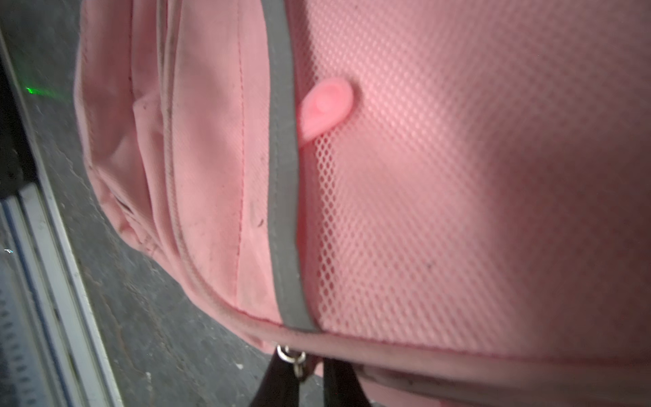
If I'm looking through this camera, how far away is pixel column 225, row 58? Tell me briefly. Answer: Pixel column 225, row 58 appears at a camera distance of 10.5 centimeters.
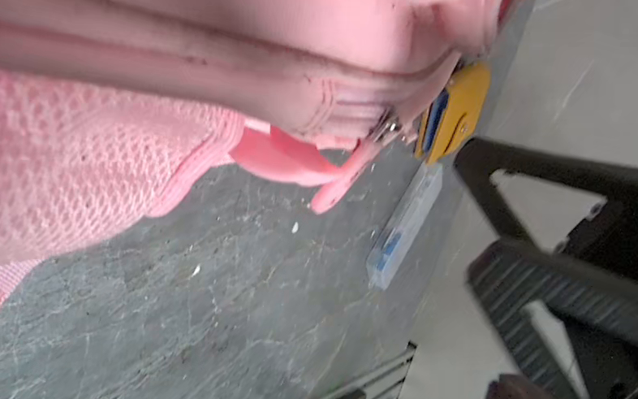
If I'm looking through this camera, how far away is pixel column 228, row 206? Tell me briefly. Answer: Pixel column 228, row 206 appears at a camera distance of 28.5 centimeters.
